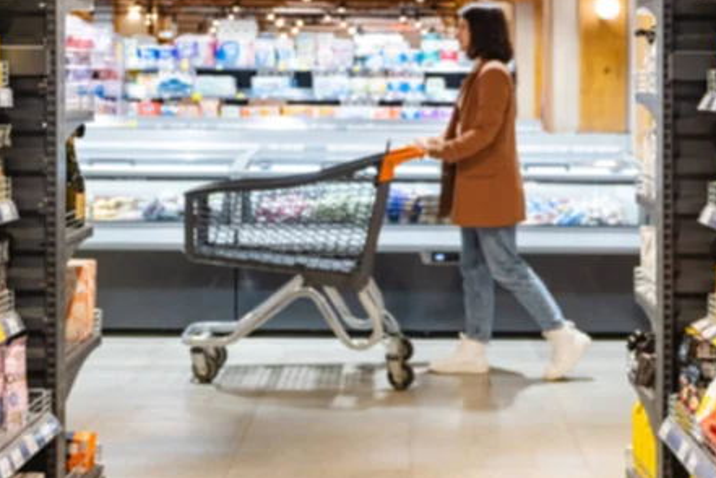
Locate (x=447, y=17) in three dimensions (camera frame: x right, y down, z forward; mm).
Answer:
(2225, -5525, 33492)

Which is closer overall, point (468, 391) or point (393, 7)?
point (468, 391)

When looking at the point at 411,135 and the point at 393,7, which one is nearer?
the point at 411,135

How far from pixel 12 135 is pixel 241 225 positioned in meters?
2.45

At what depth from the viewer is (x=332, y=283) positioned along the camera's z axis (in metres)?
5.89

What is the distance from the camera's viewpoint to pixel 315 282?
5.92 m

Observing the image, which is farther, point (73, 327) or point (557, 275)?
point (557, 275)

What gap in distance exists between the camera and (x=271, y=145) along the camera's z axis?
8057 millimetres

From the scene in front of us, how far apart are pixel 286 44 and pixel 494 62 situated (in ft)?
21.5

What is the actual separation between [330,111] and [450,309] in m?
5.58

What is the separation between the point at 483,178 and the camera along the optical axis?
6.12 m

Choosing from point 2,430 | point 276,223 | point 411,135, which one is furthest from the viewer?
point 411,135

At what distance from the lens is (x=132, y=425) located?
5.55m

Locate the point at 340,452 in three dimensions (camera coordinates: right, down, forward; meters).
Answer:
(-0.07, 0.81, 5.13)

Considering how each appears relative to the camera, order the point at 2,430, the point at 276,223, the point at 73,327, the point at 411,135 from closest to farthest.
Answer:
1. the point at 2,430
2. the point at 73,327
3. the point at 276,223
4. the point at 411,135

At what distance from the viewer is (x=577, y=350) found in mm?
6328

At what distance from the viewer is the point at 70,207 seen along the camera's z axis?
4.16m

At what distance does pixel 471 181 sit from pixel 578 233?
1.50 m

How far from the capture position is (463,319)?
7.39 meters

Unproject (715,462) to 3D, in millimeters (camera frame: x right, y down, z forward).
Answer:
(871, 544, 3262)

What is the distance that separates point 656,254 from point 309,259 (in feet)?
7.87

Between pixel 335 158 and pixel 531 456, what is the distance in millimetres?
3177

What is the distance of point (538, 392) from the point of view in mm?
6122
